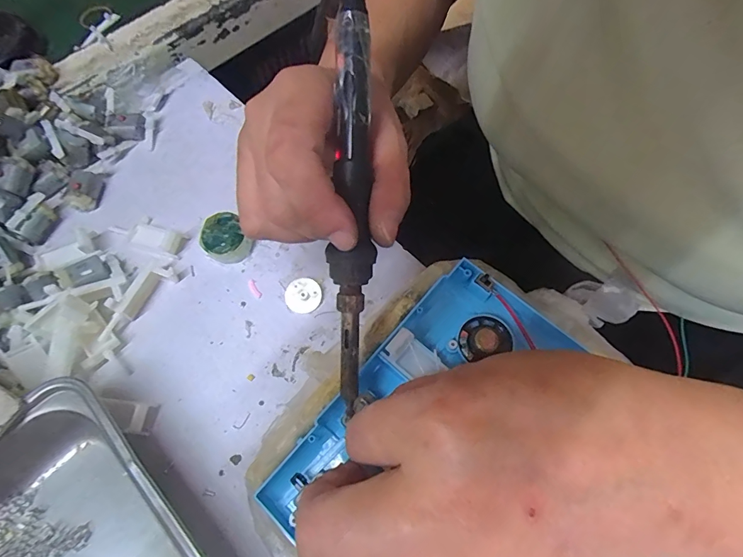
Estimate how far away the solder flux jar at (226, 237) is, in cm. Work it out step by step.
Edges: (198, 241), (253, 241)
Physical size ≈ 3.8 cm
Size in the image = 253 − 198 = 55 px
Focal length ≈ 410 px
Distance = focal length × physical size ÷ size in the image = 410 × 3.8 ÷ 55 = 28.3 cm
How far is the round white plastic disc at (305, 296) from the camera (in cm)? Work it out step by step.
Edges: (283, 296), (322, 296)
Physical size ≈ 2.6 cm
Size in the image = 322 − 283 = 39 px
Distance = focal length × physical size ÷ size in the image = 410 × 2.6 ÷ 39 = 27.3 cm
